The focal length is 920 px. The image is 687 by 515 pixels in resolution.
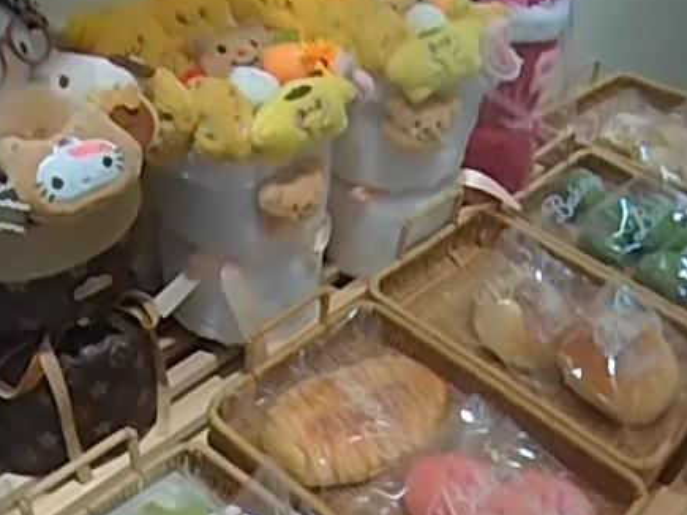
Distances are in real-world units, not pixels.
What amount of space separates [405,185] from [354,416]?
23.6 cm

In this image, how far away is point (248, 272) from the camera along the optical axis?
2.589 feet

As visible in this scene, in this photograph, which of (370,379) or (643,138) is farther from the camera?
(643,138)

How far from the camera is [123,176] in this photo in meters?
0.590

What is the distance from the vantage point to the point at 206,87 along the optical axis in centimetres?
70.5

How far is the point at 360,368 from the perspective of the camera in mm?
748

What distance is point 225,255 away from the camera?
0.779 m

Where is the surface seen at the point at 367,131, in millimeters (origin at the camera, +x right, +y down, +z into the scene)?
(21, -111, 817)

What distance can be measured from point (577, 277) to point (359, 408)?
0.287 m

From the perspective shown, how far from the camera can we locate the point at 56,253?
58.6 centimetres

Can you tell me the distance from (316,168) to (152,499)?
29.0cm

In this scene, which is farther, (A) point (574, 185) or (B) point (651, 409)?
(A) point (574, 185)

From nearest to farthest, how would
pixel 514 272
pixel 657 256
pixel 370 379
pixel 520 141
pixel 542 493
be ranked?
pixel 542 493, pixel 370 379, pixel 514 272, pixel 657 256, pixel 520 141

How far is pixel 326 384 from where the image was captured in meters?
0.732

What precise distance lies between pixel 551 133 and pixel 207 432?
2.067 ft

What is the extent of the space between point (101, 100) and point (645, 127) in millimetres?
750

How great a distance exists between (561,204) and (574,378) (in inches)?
11.51

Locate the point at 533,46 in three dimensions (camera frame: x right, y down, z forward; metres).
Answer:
(0.206, -0.229, 1.009)

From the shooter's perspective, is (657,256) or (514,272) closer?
(514,272)

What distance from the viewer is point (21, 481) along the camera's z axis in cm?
70.2

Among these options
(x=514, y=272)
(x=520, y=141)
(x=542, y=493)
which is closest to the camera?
(x=542, y=493)

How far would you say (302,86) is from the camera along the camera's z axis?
2.394 ft

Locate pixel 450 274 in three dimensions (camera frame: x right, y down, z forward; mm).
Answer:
(109, 17, 935)
